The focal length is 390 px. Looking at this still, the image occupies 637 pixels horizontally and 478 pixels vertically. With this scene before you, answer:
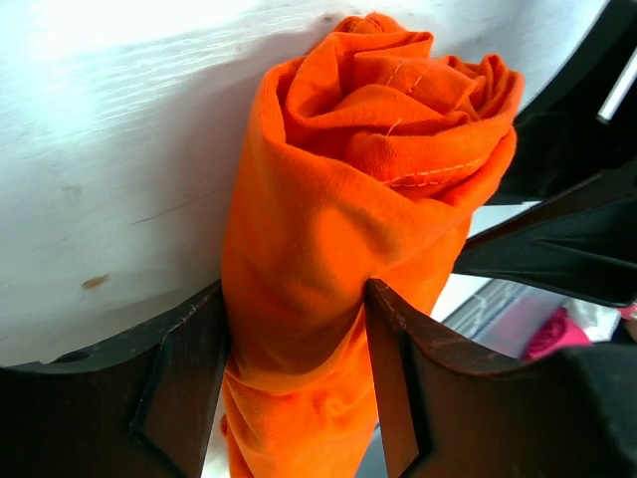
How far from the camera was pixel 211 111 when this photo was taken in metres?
0.11

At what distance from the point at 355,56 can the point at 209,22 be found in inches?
1.77

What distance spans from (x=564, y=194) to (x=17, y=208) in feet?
0.60

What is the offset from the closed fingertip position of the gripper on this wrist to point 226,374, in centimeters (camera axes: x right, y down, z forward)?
(-2.7, 3.4, 0.1)

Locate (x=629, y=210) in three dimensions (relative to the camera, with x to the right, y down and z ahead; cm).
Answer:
(12.3, -1.2, 14.9)

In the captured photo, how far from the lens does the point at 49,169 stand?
9.2 cm

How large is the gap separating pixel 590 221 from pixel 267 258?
130 mm

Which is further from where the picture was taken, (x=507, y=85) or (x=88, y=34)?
(x=507, y=85)

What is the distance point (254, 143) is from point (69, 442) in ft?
0.25

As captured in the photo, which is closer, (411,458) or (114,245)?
(411,458)

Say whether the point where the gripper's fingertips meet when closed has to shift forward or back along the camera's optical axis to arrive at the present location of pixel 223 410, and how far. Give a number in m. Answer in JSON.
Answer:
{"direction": "forward", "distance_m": 0.043}

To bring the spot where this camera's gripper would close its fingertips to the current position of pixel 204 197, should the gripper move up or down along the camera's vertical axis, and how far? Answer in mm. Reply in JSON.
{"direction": "up", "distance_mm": 31}

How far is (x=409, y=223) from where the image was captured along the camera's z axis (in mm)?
113

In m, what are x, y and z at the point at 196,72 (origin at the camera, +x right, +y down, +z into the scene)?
(-0.030, -0.045, 0.103)

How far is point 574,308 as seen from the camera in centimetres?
89.7

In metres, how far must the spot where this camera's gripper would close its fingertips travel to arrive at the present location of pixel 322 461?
0.09

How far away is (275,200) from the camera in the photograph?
107mm

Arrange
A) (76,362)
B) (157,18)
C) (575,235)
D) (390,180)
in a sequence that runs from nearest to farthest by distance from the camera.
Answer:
(76,362), (157,18), (390,180), (575,235)

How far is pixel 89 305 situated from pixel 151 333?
0.126ft

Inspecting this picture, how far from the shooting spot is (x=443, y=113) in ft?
0.40

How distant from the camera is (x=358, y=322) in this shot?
0.460ft

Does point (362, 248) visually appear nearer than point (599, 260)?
Yes

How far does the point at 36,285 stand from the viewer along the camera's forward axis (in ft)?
0.34

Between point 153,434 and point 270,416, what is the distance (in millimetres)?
72

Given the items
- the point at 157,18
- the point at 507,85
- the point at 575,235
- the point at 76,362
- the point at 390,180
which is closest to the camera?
the point at 76,362

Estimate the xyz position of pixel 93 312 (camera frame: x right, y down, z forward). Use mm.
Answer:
(-67, 21, 118)

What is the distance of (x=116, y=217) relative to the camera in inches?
4.27
